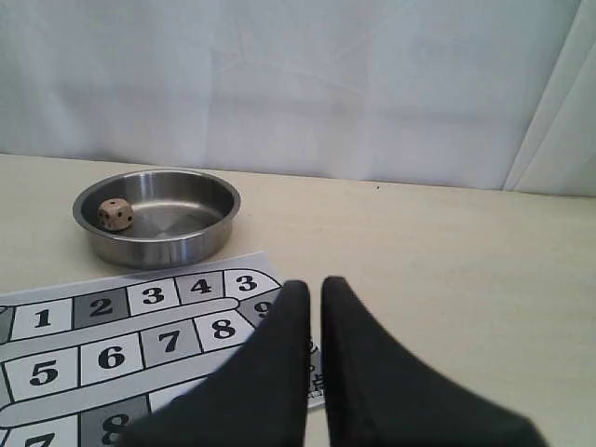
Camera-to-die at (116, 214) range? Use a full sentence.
From the look of it, the die at (116, 214) is 52.7 cm from the camera.

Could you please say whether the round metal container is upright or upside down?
It is upright.

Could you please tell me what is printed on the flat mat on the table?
The mat is printed with black numbers in white and dark grey cells.

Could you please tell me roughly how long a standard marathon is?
A standard marathon is about 42.2 kilometres long.

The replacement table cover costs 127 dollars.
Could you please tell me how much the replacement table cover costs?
127 dollars

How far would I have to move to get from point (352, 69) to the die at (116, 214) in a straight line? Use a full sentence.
The 3D distance between point (352, 69) and the die at (116, 214) comes to 37.5 cm.

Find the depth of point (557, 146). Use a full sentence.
In this image, the depth of point (557, 146) is roughly 69.4 cm.

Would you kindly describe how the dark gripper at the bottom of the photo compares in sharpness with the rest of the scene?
The dark gripper looks blurry, while the rest of the scene is fairly sharp.

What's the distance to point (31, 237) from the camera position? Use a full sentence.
From the viewpoint of this photo, point (31, 237) is 51.7 cm away.

